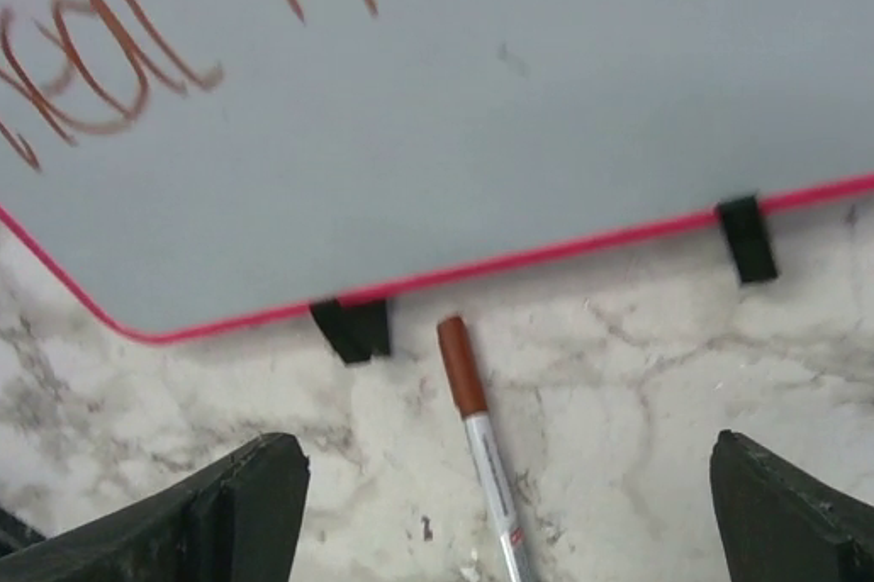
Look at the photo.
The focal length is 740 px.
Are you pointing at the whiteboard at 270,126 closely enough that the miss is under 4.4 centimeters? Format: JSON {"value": false}
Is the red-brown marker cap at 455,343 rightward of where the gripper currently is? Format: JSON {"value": false}
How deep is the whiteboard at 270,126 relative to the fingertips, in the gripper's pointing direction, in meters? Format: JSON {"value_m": 0.14}
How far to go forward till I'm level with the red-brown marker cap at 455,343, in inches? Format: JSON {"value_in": 4}
